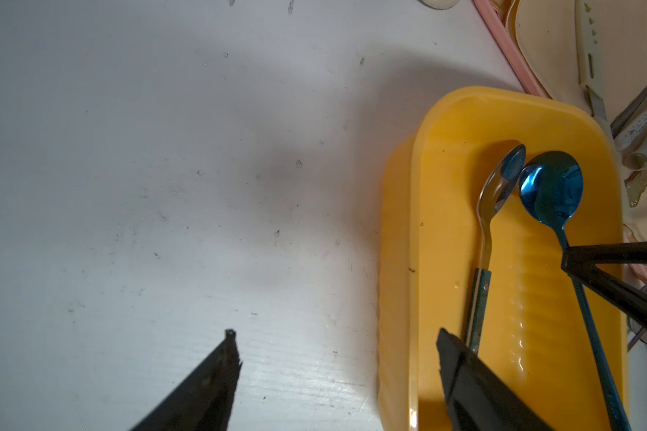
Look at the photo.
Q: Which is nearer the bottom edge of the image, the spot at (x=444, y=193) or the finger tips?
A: the finger tips
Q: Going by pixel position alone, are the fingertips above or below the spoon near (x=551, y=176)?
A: below
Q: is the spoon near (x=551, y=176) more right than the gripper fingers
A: yes
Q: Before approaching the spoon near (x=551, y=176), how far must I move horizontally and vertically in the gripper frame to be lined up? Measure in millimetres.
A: 159 mm to the right, then 24 mm up
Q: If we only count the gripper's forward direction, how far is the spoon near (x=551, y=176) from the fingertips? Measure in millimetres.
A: 109 mm
